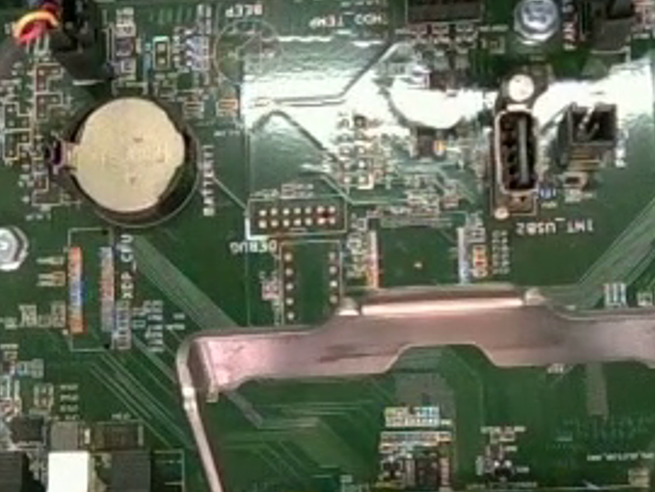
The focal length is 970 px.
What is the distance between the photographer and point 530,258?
0.163 meters

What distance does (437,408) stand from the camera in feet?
0.523

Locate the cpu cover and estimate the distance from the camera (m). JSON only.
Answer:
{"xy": [445, 328], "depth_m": 0.160}

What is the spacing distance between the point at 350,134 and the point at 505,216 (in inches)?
1.19

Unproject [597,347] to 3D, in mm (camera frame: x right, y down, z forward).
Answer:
(45, 17, 159)

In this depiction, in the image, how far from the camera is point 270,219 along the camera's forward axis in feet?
0.553

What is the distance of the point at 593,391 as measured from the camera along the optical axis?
0.518 feet

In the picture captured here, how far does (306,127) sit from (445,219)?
2.9 cm

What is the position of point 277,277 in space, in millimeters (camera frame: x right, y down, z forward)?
(-8, 6, 166)

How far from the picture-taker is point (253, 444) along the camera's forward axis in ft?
0.529

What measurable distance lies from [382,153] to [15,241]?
0.066 metres

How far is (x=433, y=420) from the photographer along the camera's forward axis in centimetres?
15.9

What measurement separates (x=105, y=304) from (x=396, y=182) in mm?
55

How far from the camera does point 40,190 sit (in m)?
0.173

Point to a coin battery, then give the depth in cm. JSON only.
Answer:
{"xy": [134, 158], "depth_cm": 16.7}

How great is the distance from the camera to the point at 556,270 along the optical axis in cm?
16.2
